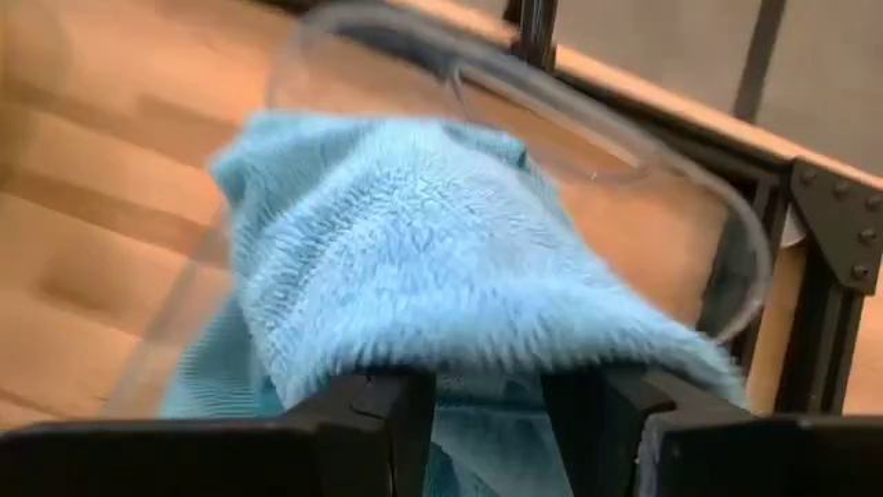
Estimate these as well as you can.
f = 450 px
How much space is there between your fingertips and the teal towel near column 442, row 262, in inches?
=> About 1.0 inches.
